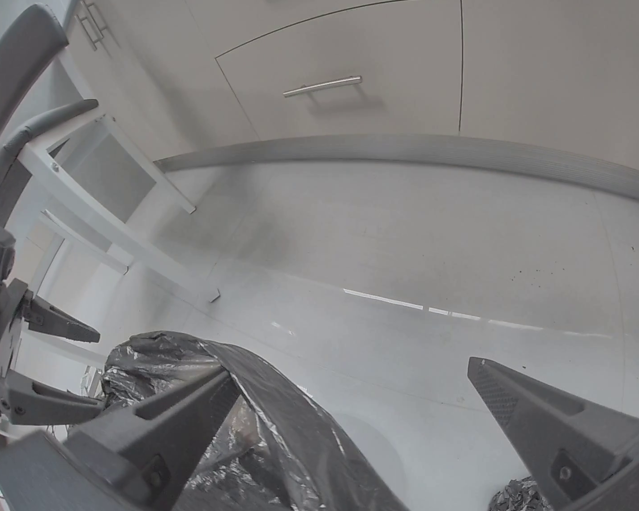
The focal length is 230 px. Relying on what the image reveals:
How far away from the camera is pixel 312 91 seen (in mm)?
373

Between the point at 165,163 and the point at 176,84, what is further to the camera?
the point at 165,163

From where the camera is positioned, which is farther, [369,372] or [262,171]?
[262,171]

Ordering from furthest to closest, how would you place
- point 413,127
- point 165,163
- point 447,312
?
point 165,163
point 413,127
point 447,312

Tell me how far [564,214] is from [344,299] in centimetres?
44.8

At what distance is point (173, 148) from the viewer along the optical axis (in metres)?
0.729

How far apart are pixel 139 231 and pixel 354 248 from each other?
878 millimetres

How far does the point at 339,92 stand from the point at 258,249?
13.87 inches

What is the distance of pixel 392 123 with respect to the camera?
0.364m

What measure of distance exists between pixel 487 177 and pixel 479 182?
0.026 metres

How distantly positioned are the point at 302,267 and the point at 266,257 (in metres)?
0.093

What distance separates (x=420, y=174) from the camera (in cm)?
45.5

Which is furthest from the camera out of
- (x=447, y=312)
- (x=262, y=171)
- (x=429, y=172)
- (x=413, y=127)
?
(x=262, y=171)

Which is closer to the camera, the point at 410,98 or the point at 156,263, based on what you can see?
the point at 410,98

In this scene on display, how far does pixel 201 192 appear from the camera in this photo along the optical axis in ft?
2.463

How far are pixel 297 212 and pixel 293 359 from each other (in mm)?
311

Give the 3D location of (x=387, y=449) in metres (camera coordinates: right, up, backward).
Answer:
(0.079, -0.252, -0.240)

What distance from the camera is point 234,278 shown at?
0.486 metres

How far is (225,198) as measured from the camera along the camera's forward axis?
669 millimetres

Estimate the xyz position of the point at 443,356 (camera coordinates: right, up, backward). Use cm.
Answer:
(16.5, -14.0, -27.4)

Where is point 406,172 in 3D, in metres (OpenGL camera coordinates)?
(0.191, 0.186, -0.474)

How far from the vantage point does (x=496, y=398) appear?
60 mm

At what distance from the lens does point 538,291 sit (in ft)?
0.837
